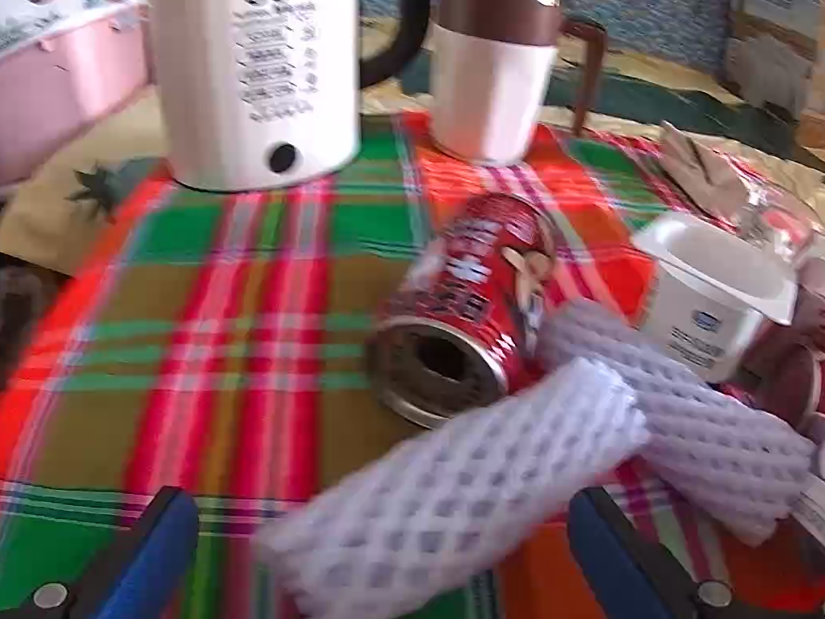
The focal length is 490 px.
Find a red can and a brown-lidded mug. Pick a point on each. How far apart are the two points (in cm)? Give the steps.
Red can: at (470, 306), depth ≈ 14.0 cm
Brown-lidded mug: at (499, 64), depth ≈ 26.8 cm
Offset across the image ≈ 17.6 cm
Depth offset = 26.8 - 14.0 = 12.8 cm
Total distance = sqrt(offset across the image^2 + depth offset^2) = sqrt(17.6^2 + 12.8^2) = 21.8 cm
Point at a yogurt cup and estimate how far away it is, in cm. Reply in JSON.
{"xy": [710, 289], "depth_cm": 13.6}
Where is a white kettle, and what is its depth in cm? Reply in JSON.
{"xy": [262, 56], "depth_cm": 23.6}
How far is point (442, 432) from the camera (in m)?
0.122
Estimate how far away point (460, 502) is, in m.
0.109
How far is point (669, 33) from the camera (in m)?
1.095
